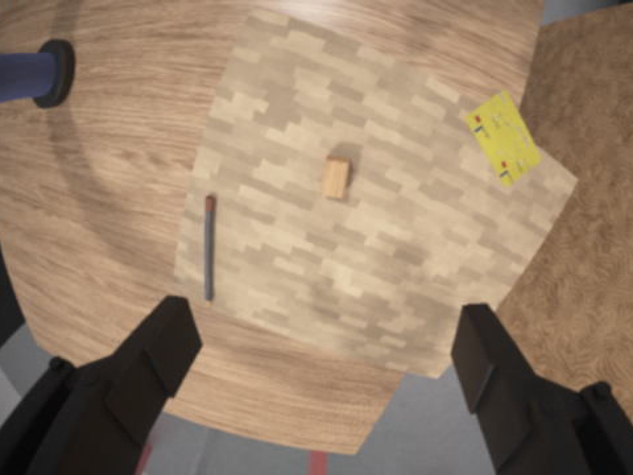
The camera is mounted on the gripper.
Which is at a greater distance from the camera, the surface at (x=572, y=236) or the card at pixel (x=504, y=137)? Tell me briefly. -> Looks like the surface at (x=572, y=236).
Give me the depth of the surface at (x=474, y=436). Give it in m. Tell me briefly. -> Somewhere near 1.633 meters.
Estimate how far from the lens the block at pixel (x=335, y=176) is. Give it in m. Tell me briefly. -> Estimated at 0.247 meters.
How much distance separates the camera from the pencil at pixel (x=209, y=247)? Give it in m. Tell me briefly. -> I'd estimate 0.310 meters.
